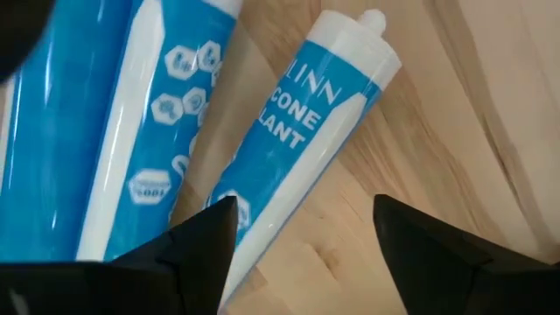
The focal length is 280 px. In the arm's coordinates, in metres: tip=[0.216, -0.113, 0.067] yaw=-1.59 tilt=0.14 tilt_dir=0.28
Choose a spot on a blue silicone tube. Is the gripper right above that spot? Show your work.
Blue silicone tube: pixel (61, 83)
Spot straight below the gripper: (305, 183)
Gap right in the image ≈ -0.122 m
Gap up in the image ≈ 0.051 m
Image right, in the arm's axes = (cos(yaw), sin(yaw)) = (cos(-1.59), sin(-1.59)) = (-0.019, -1.000)
Image up, in the arm's axes = (-sin(yaw), cos(yaw)) = (1.000, -0.019)
Move = gap right × image right + gap up × image up = -0.122 × (-0.019, -1.000) + 0.051 × (1.000, -0.019) = (0.053, 0.121) m
New position = tip + move = (0.216, -0.113) + (0.053, 0.121) = (0.269, 0.008) m
Distance to move = √(0.053² + 0.121²) = 0.132 m
Lined up (within 0.02 m)? 0.132 ≥ 0.02, so no
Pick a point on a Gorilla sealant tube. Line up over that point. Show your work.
Gorilla sealant tube: pixel (181, 29)
Spot straight below the gripper: (305, 183)
Gap right in the image ≈ -0.058 m
Gap up in the image ≈ 0.074 m
Image right, in the arm's axes = (cos(yaw), sin(yaw)) = (cos(-1.59), sin(-1.59)) = (-0.019, -1.000)
Image up, in the arm's axes = (-sin(yaw), cos(yaw)) = (1.000, -0.019)
Move = gap right × image right + gap up × image up = -0.058 × (-0.019, -1.000) + 0.074 × (1.000, -0.019) = (0.075, 0.057) m
New position = tip + move = (0.216, -0.113) + (0.075, 0.057) = (0.291, -0.056) m
Distance to move = √(0.075² + 0.057²) = 0.094 m
Already lined up (within 0.02 m)? 0.094 ≥ 0.02, so no
